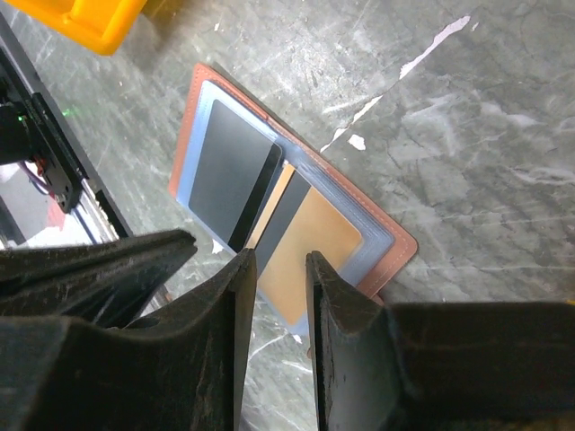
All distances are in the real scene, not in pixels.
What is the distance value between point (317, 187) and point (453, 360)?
15.4 cm

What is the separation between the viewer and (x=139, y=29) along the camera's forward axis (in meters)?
0.24

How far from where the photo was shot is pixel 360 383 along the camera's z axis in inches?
1.93

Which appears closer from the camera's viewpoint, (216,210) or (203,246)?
(216,210)

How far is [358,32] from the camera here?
0.15 meters

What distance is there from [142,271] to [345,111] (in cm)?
11.6

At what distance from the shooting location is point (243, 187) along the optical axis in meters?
0.22

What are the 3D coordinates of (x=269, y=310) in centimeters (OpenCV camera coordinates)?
(-1.7, 6.8, 24.7)

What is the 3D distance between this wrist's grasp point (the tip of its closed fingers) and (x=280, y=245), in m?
0.06

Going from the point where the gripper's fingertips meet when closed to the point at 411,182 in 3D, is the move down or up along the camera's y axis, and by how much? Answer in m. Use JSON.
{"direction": "up", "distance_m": 0.030}

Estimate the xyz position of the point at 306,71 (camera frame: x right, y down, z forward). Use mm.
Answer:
(6, -68, 170)

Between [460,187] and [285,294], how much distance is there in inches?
4.77

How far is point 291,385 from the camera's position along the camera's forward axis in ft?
0.86

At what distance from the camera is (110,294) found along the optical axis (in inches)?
5.83

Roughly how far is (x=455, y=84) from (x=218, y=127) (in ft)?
0.43

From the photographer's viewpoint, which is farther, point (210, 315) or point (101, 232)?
point (101, 232)

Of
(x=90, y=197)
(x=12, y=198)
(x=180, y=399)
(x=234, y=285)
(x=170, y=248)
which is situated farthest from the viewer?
(x=12, y=198)

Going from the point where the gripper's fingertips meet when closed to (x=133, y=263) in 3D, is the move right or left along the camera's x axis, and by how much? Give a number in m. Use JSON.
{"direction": "left", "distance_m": 0.066}

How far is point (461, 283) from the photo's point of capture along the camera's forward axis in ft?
0.51

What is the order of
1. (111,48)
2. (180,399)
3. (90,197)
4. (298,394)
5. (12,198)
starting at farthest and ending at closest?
(12,198) → (90,197) → (298,394) → (111,48) → (180,399)

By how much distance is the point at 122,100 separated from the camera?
0.918 feet

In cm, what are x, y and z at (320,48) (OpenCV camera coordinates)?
(1.2, -7.6, 16.1)

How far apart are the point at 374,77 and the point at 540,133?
6.6cm

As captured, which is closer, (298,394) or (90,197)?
(298,394)

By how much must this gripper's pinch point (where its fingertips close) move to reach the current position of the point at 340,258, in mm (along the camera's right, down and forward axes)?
(27, 7, 36)

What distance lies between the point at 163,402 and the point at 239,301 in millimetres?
51

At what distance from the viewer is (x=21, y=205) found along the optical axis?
0.64 metres
